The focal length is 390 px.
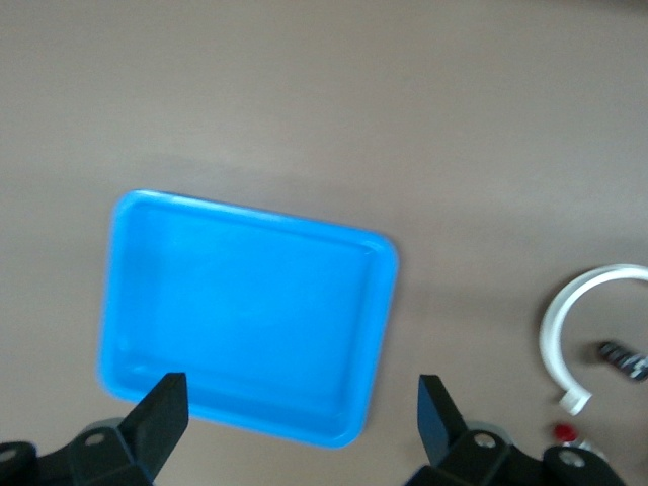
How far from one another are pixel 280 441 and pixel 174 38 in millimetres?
510

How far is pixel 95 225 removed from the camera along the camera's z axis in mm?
488

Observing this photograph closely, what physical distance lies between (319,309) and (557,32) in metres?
0.40

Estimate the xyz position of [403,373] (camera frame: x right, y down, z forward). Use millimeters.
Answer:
(93, 154, 479)

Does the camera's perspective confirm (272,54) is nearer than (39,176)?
Yes

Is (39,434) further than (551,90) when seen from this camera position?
Yes

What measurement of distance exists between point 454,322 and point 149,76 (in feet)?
1.52

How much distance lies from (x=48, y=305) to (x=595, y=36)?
2.369 ft

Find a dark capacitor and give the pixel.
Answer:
[620,357]

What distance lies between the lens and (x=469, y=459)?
0.317ft

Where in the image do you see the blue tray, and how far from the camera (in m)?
(243, 303), 0.484 m

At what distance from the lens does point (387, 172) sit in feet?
1.48

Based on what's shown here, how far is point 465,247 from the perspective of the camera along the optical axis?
454 mm

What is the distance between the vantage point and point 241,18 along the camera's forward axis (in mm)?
444

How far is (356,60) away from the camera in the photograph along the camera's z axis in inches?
17.29

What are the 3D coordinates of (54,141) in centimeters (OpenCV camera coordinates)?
(-33.7, -13.1, 47.9)

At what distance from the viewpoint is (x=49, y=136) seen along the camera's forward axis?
47.9cm

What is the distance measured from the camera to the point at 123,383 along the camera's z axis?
0.49 meters

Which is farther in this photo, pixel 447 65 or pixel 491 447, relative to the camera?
pixel 447 65
